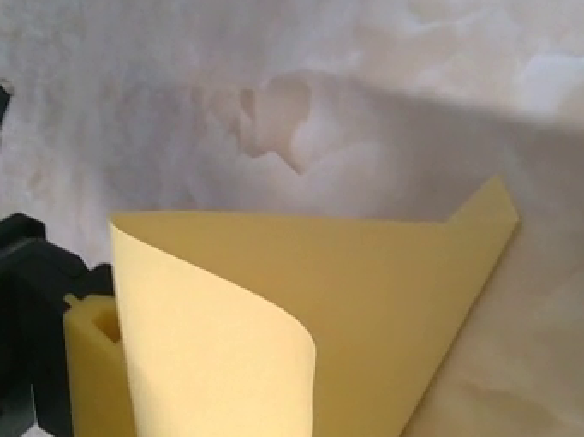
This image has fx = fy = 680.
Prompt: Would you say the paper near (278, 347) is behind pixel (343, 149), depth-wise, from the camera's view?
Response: no

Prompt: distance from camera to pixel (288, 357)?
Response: 11.4 cm

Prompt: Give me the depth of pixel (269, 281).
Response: 11.9 cm

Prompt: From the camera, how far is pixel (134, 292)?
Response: 13.3 cm

